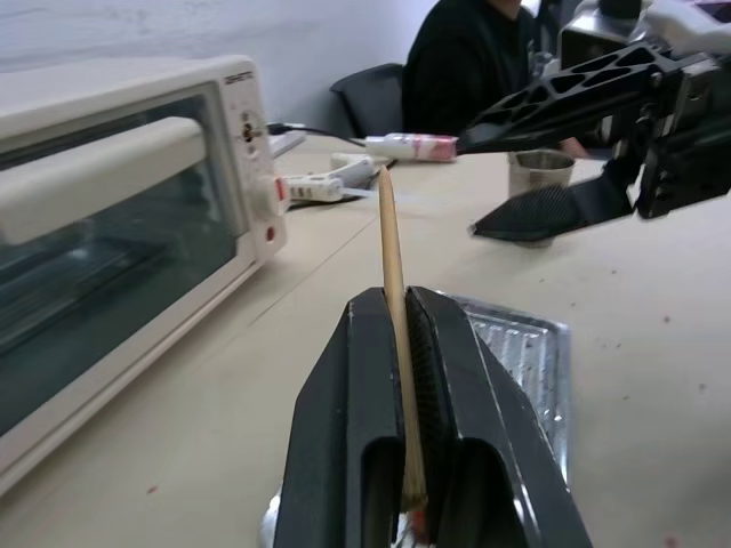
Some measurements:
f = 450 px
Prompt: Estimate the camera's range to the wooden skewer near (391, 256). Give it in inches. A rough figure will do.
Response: About 4in.

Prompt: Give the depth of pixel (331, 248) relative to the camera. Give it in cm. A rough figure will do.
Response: About 47cm.

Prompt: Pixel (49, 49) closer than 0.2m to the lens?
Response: No.

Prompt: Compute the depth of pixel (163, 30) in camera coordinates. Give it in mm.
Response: About 663mm.

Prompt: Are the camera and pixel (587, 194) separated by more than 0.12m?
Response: Yes.

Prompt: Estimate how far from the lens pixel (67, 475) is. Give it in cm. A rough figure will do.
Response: About 26cm.

